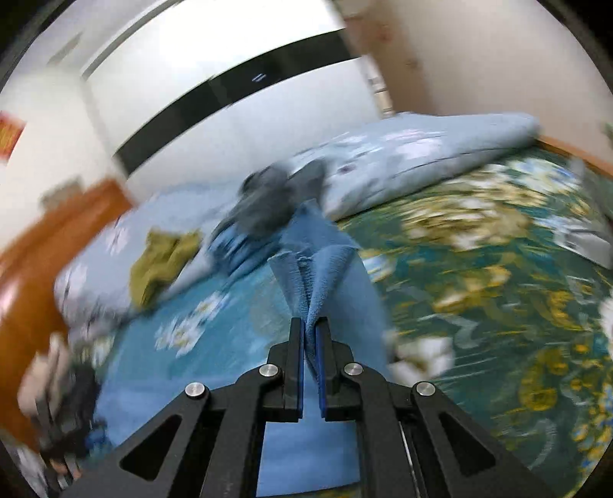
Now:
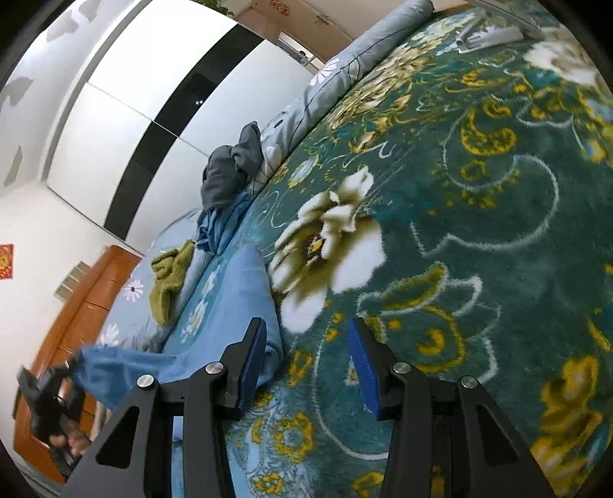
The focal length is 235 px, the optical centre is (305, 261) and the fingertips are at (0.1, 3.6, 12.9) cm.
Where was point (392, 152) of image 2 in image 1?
[478, 344]
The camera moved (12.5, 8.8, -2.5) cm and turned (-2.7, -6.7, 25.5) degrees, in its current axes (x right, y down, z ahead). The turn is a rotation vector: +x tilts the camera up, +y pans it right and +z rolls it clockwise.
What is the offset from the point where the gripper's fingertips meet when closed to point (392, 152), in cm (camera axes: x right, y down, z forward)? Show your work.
In image 1: (478, 344)
Lens distortion: too large to triangulate
Depth ≈ 18.1 cm
Right of the camera ≈ 7.7 cm
Down from the camera ≈ -9.7 cm
Offset = (right, down, depth) − fingertips = (7.7, -9.7, 18.1) − (0.1, 3.6, 12.9) = (7.6, -13.3, 5.2) cm
Between the fingers? no
